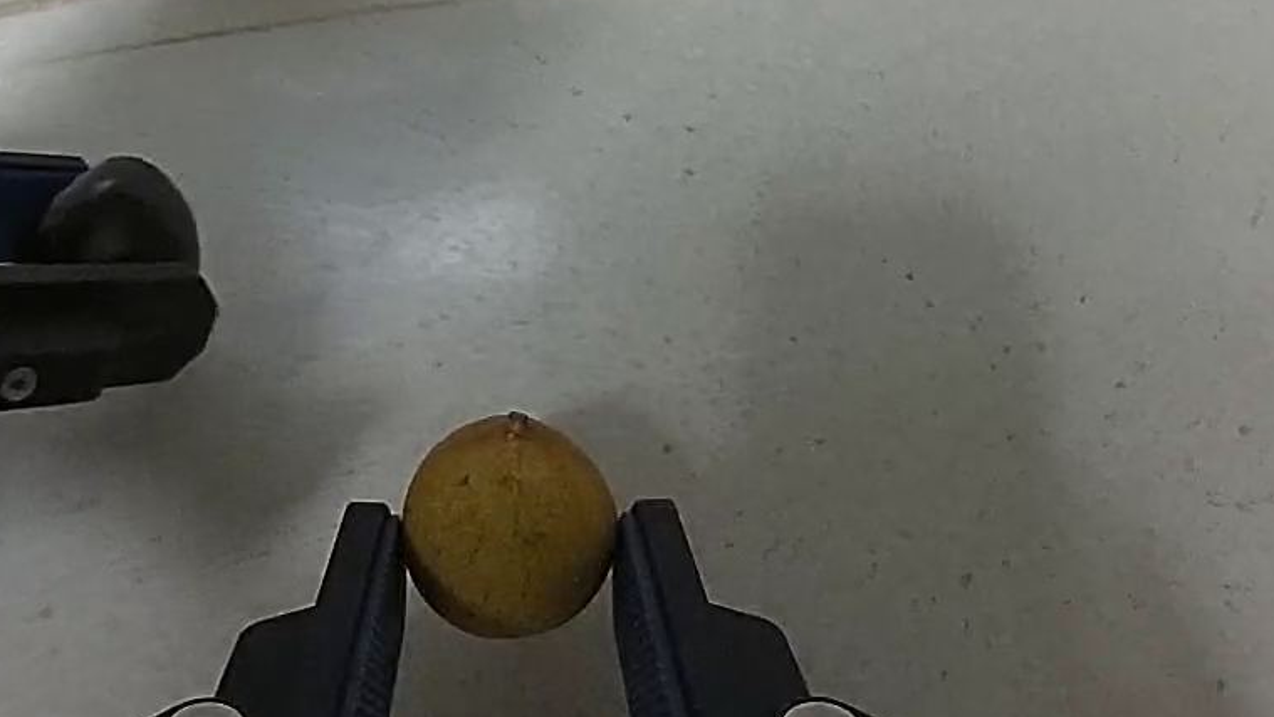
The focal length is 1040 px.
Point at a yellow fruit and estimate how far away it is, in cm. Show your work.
Location: (506, 519)
Edges: (430, 605), (583, 452)
Size in the image = √((583 − 430)² + (605 − 452)²) = 216 px
True size ≈ 2.4 cm
Distance = focal length × true size / size in the image = 1040 × 2.4 / 216 = 11.6 cm
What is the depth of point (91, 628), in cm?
14.2
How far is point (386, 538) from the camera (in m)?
0.108
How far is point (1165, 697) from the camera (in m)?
0.112
